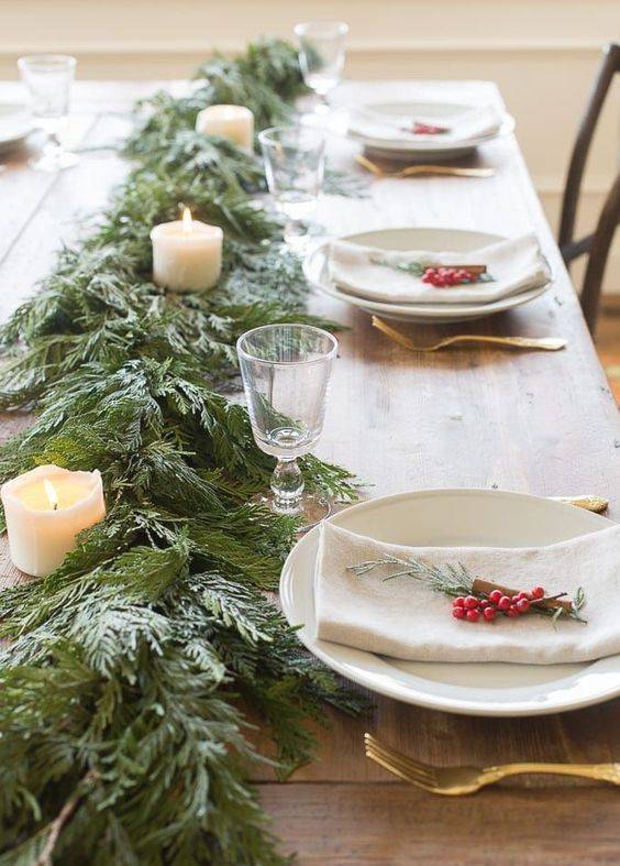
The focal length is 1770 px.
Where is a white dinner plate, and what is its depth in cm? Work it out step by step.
Position in the image: (405, 244)
Edge pixels: (303, 264), (550, 284)
Span in the image = sqrt((550 - 303)**2 + (284 - 264)**2) = 248 px
True span ~ 25.9 cm
Distance = focal length * true span / span in the image = 1770 * 25.9 / 248 = 184.9 cm
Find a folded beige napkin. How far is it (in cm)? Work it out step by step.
Position in the image: (411, 288)
Edge pixels: (330, 273), (550, 271)
Span in the image = sqrt((550 - 330)**2 + (273 - 271)**2) = 220 px
True span ~ 22.8 cm
Distance = focal length * true span / span in the image = 1770 * 22.8 / 220 = 183.4 cm
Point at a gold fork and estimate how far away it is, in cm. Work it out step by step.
Position in the image: (469, 338)
Edge pixels: (373, 327), (564, 344)
Span in the image = sqrt((564 - 373)**2 + (344 - 327)**2) = 192 px
True span ~ 18.9 cm
Distance = focal length * true span / span in the image = 1770 * 18.9 / 192 = 174.2 cm
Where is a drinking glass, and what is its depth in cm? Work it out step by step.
Position in the image: (287, 406)
Edge pixels: (283, 325), (305, 527)
Span in the image = sqrt((305 - 283)**2 + (527 - 325)**2) = 203 px
True span ~ 16.6 cm
Distance = focal length * true span / span in the image = 1770 * 16.6 / 203 = 144.7 cm
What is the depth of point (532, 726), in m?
1.256
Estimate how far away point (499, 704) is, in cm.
122.7
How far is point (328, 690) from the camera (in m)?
1.258
